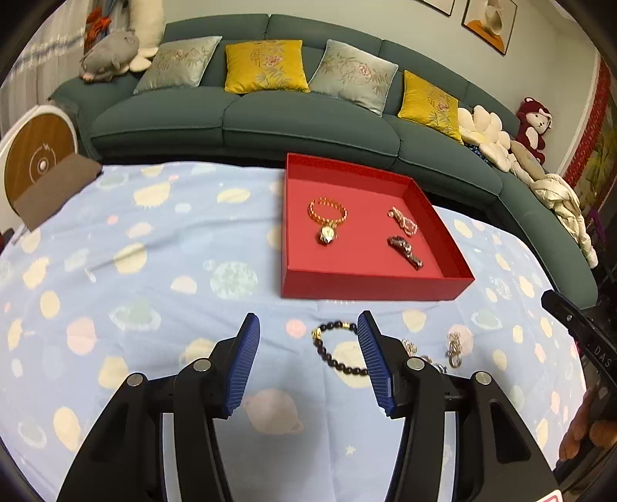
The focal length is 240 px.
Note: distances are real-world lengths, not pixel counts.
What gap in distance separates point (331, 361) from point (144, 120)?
3.459 ft

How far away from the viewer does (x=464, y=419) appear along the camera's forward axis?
55mm

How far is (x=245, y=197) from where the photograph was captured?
338 mm

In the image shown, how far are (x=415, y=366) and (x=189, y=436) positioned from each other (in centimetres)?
7.5

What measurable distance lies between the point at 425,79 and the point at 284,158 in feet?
3.764

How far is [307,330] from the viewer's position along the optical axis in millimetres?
224

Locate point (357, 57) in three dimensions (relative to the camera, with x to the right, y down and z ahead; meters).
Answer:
(0.250, -1.062, 0.907)

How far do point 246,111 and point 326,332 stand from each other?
2.782ft

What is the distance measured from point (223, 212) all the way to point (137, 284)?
0.150 meters

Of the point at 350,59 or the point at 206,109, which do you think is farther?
the point at 350,59

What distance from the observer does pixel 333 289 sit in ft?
0.771

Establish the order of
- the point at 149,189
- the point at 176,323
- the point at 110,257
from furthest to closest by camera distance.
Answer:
1. the point at 149,189
2. the point at 110,257
3. the point at 176,323

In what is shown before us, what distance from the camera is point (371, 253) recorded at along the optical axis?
0.315m

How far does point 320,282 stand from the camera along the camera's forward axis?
0.224 m

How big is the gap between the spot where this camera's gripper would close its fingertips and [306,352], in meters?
0.094

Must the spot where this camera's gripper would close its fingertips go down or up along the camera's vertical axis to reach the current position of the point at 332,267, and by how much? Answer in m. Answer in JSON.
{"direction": "up", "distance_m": 0.025}

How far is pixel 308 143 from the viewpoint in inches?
31.68

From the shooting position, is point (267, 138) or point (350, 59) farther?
point (350, 59)

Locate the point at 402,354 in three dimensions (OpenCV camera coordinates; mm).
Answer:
(36, 37, 83)

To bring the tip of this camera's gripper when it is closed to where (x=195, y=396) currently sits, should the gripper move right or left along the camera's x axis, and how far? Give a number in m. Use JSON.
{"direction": "left", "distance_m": 0.035}

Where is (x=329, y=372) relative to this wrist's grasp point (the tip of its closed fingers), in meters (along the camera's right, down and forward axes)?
(0.018, 0.067, 0.069)

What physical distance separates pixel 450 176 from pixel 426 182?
0.419 ft

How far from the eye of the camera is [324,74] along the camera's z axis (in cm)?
96.4

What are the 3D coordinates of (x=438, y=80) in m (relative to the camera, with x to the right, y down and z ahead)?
(0.853, -1.185, 1.075)

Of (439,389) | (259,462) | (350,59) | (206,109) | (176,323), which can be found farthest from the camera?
(350,59)

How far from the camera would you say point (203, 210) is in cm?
30.3

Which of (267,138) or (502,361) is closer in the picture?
(502,361)
